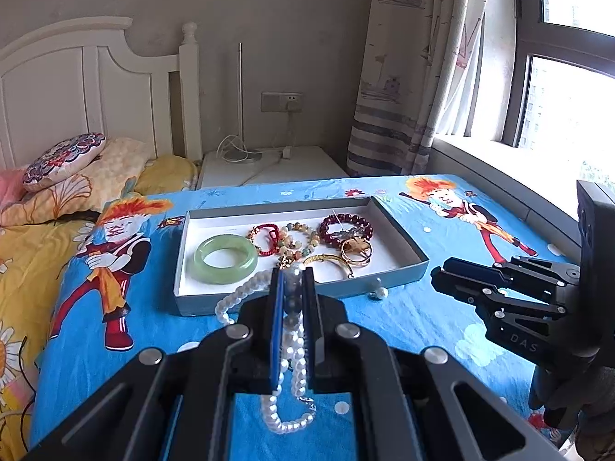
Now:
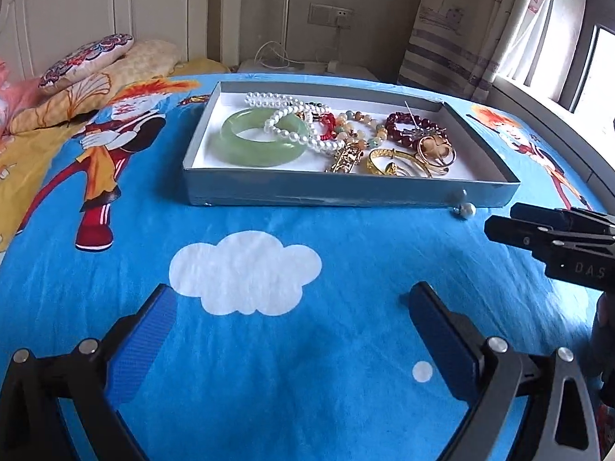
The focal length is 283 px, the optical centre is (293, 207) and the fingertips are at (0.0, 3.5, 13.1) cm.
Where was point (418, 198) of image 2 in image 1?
[339, 292]
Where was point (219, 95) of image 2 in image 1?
[189, 223]
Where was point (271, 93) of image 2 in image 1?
[228, 216]
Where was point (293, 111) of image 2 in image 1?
[245, 234]
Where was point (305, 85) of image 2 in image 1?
[255, 206]
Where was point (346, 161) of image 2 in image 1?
[286, 270]
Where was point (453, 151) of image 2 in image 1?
[374, 242]
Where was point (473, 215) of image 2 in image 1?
[386, 295]
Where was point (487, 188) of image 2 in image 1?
[399, 272]
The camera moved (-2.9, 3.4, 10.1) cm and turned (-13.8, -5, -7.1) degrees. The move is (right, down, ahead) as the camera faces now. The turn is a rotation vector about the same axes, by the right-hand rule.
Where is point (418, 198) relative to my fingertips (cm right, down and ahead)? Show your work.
In image 1: (339, 292)
Lens distortion: too large to triangulate
Depth by eye: about 20.3 cm
Right of the camera: about 9.6 cm
Down from the camera: about -0.7 cm
Offset = (right, down, depth) - fingertips = (9.6, -0.7, 20.3) - (0.0, 3.5, 13.1) = (9.6, -4.2, 7.2) cm
Is that point where the fingertips would close? no
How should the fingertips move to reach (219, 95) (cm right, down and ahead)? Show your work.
In image 1: (189, 223)
Lens distortion: too large to triangulate
Depth by eye: about 29.2 cm
Right of the camera: about -8.3 cm
Down from the camera: about -12.6 cm
Offset = (right, down, depth) - fingertips = (-8.3, -12.6, 29.2) - (0.0, 3.5, 13.1) = (-8.3, -16.1, 16.1) cm
Is that point where the fingertips would close? no
